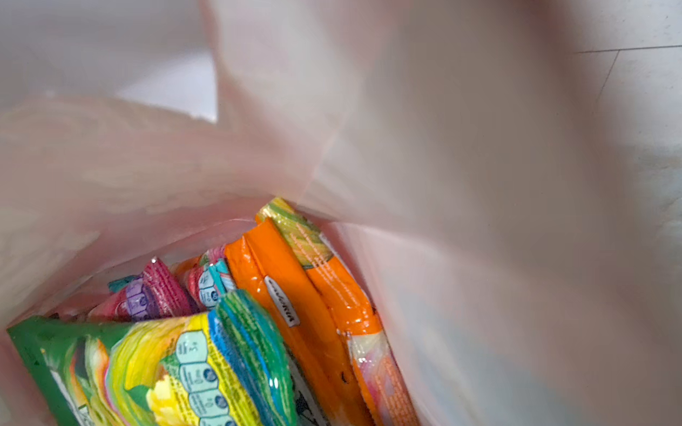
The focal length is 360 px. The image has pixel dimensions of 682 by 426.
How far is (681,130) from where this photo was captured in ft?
1.394

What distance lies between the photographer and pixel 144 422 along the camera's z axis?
0.389ft

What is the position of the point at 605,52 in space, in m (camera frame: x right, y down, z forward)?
(0.216, -0.124, 0.402)

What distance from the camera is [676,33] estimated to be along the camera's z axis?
0.385 m

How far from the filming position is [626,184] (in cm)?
38.7

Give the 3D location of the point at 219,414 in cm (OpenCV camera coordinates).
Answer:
(-4.2, 6.6, 11.5)

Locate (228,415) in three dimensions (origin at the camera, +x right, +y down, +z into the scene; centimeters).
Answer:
(-3.9, 6.6, 11.5)

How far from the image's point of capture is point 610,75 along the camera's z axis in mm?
412

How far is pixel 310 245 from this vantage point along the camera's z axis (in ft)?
0.553

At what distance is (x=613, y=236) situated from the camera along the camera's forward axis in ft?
1.142

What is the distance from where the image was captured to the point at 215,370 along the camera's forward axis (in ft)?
0.368

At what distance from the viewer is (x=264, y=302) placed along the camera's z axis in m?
0.149
